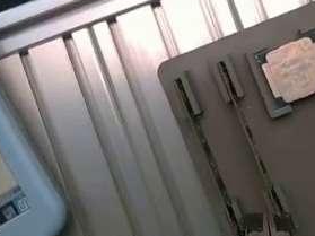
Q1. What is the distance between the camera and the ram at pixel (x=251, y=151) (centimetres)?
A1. approx. 35.8 centimetres

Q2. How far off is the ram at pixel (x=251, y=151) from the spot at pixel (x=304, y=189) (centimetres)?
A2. approx. 5.3 centimetres

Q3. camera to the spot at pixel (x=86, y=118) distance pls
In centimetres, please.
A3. approx. 38.9 centimetres

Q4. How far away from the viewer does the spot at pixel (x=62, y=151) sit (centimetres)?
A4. approx. 39.5 centimetres

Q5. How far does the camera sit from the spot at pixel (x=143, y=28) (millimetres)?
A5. approx. 376 millimetres

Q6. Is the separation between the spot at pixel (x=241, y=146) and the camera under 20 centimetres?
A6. no

